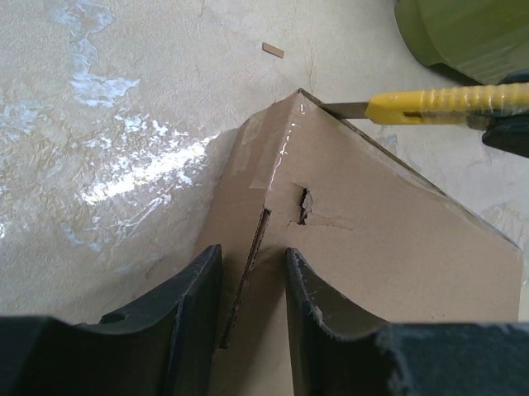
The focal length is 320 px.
From the fingertips, how far forward (along the gripper axis) is the box at pixel (307,185) (mm)? 29 millimeters.
Is the gripper to the left of the box at pixel (307,185) in the image? True or false? True.
